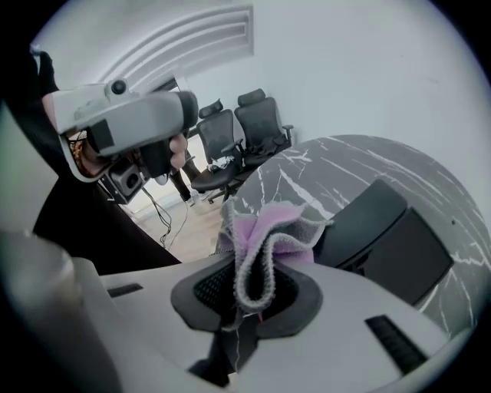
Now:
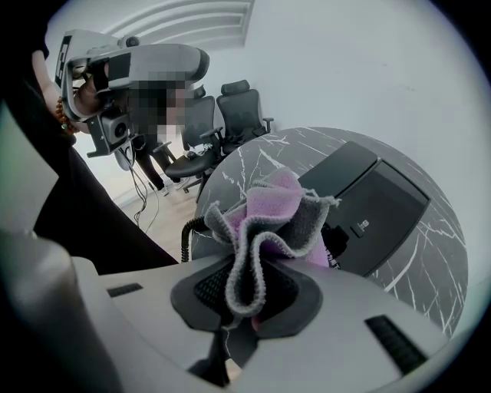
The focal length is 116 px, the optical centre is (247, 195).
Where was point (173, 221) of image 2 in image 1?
[199, 230]
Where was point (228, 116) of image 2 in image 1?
[247, 126]
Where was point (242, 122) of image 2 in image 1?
[262, 131]
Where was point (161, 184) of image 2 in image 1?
[188, 195]
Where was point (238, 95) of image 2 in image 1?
[255, 105]
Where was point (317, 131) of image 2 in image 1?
[340, 141]
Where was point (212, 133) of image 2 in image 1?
[233, 147]
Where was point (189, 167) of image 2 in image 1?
[212, 181]
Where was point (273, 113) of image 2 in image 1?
[292, 120]
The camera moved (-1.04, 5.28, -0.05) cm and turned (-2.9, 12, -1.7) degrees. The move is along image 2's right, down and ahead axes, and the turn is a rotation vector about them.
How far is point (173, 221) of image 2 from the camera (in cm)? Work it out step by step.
In image 1: (199, 230)
Lens distortion: too large to triangulate
Estimated depth: about 117.8 cm
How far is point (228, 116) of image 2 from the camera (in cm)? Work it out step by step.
In image 1: (247, 126)
Lens distortion: too large to triangulate
Estimated depth: about 124.8 cm
